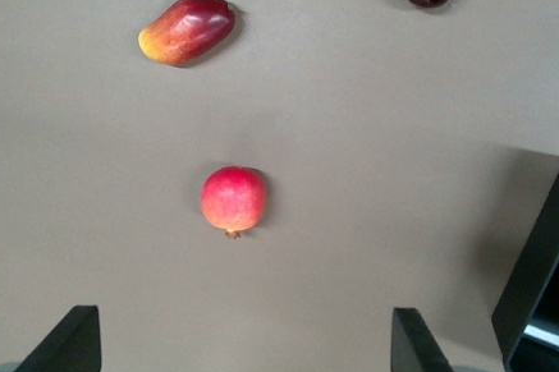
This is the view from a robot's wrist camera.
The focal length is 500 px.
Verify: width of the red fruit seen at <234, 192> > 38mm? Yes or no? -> yes
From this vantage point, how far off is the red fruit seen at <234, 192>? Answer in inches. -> 22.7
